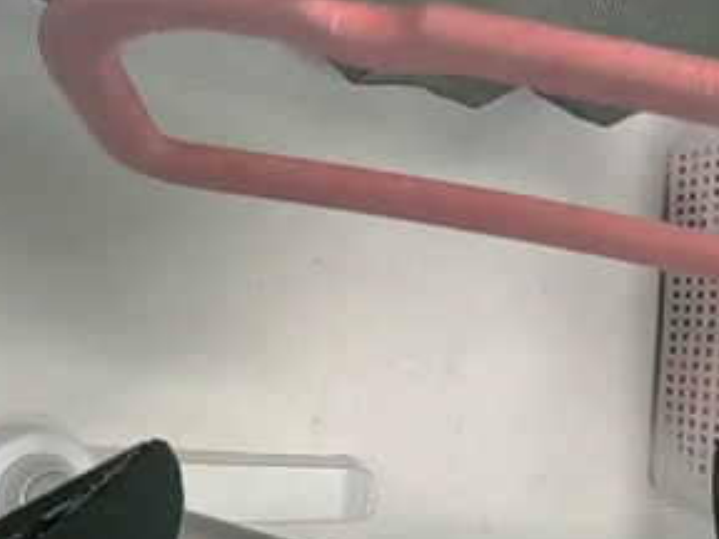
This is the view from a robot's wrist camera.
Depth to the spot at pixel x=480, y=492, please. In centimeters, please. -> roughly 62.8 cm
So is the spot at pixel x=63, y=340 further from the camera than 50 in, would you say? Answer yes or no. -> no
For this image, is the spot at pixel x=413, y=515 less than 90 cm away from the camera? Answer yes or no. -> yes
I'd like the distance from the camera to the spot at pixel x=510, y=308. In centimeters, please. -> roughly 64.2 cm
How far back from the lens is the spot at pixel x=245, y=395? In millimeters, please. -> roughly 530 mm
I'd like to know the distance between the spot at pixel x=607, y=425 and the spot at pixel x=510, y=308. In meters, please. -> roughly 0.135 m
